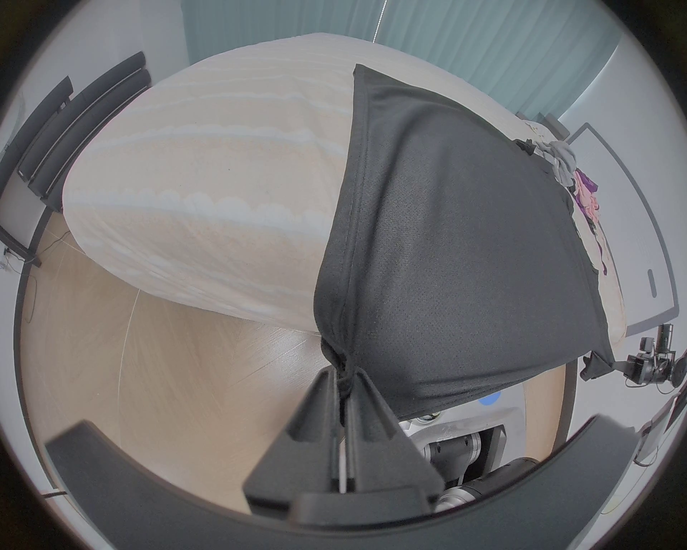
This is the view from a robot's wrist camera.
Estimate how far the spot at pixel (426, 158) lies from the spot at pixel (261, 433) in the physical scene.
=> about 63.4 centimeters
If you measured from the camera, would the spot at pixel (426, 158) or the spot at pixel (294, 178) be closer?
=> the spot at pixel (294, 178)
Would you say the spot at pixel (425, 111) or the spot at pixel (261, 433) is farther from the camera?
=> the spot at pixel (261, 433)
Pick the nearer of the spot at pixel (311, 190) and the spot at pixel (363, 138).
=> the spot at pixel (311, 190)
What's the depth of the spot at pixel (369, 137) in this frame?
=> about 13.8 centimeters
